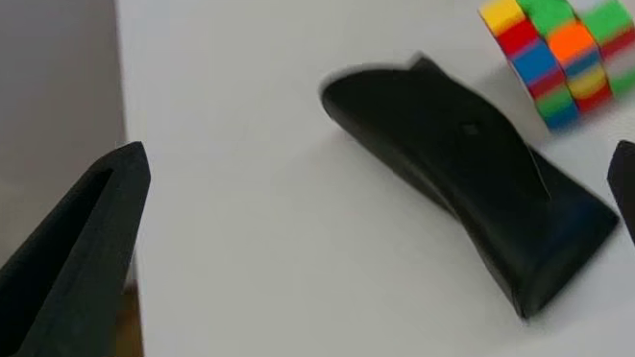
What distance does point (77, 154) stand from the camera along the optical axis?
2.877 ft

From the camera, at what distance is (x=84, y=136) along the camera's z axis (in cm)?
84.7

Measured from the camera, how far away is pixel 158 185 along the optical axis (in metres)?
0.49

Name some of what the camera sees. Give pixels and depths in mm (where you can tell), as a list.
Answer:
- cube (565,37): 284 mm
- glasses case (471,174)

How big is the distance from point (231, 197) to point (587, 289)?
0.24 m

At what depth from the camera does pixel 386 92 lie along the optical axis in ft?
1.15

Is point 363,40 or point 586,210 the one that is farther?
point 363,40

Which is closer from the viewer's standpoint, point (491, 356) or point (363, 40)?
point (491, 356)

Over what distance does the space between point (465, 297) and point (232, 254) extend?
16.8cm

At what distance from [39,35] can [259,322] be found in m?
0.47

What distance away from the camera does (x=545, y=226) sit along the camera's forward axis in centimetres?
28.2

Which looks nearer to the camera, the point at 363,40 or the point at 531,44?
the point at 531,44

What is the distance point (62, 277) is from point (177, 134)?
417mm

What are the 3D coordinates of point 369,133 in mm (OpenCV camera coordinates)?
(30, -25, 352)

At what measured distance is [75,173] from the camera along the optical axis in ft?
3.00

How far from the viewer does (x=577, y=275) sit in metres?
0.30

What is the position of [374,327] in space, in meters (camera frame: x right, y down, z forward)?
(0.032, 0.084, 0.348)

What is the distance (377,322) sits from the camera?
1.139 feet
